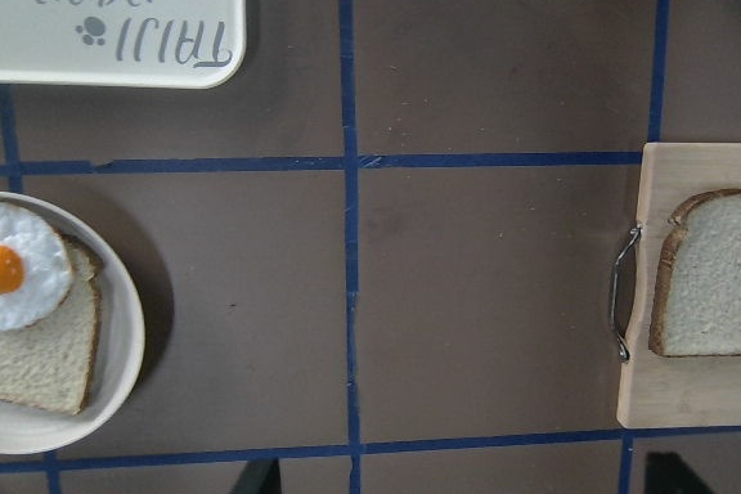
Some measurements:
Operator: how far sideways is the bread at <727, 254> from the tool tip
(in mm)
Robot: right 231 millimeters
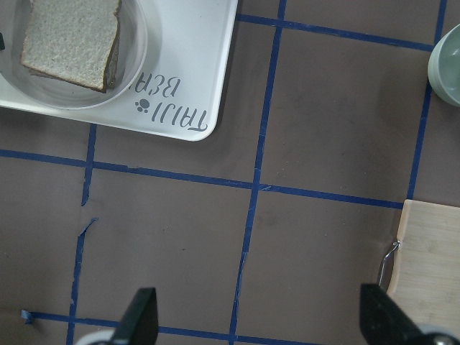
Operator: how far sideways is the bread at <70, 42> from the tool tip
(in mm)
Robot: left 222 millimeters
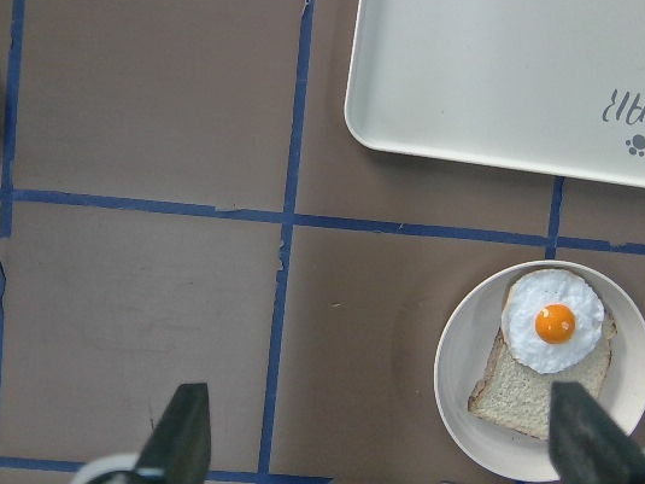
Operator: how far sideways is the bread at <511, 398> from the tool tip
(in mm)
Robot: right 146 millimeters
